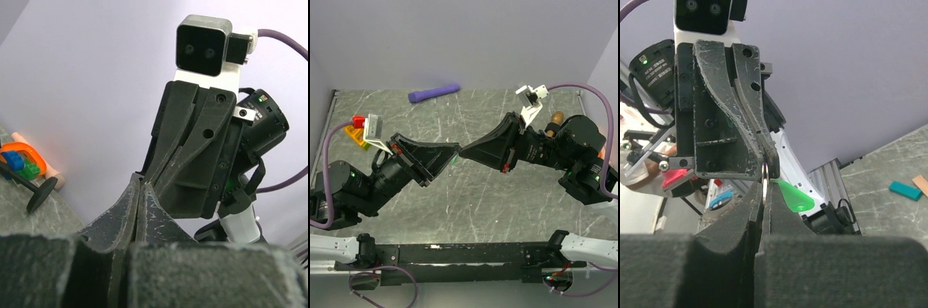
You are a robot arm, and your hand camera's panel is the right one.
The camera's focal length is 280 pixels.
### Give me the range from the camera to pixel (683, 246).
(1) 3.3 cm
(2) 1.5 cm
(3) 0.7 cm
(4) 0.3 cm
1

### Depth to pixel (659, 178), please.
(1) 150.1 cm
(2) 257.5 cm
1

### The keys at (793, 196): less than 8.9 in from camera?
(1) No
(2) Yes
2

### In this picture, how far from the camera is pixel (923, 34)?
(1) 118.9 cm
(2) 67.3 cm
2

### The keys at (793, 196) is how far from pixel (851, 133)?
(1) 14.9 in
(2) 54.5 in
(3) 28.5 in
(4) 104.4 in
3

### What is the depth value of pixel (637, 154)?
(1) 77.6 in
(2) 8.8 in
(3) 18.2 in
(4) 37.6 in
4

